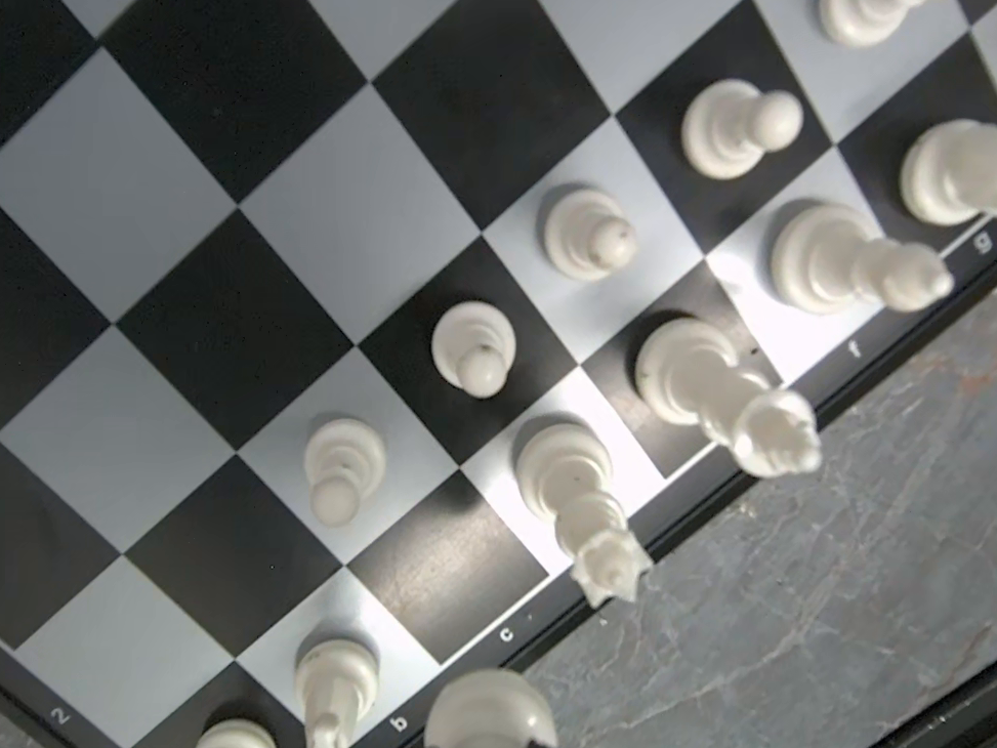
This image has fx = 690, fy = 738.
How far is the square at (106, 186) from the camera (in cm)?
12.2
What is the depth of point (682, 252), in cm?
13.4
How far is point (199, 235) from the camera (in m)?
0.125
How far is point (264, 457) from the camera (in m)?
0.137
